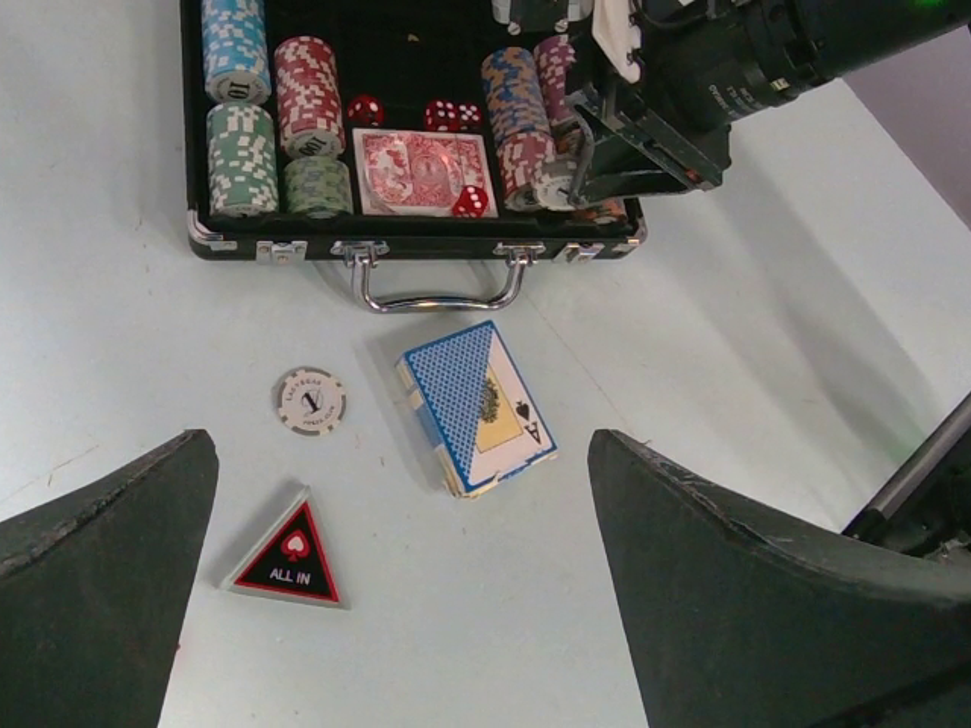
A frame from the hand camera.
<question>how far is the die near column 363, row 106 in front of gripper along the direction its pointing
Tell me briefly.</question>
<answer>About 320 millimetres.</answer>
<question>Where does the briefcase near column 408, row 56 sit laterally compared with the fingertips? Tell me briefly.</question>
<answer>From here, 5 millimetres right.</answer>
<question>Tell me the sideways distance I'd have to cover to line up with the black triangle near column 287, row 572. Tell me briefly.</question>
<answer>Probably 60 millimetres left.</answer>
<question>Q: how far are the fingertips from the case handle near column 360, row 254? Tell me briefly.</question>
<answer>Around 251 millimetres to the case handle near column 360, row 254.</answer>
<question>Determine the left-right offset of the die near column 363, row 106 from the fingertips. Tell me briefly.</question>
<answer>25 millimetres left or so.</answer>
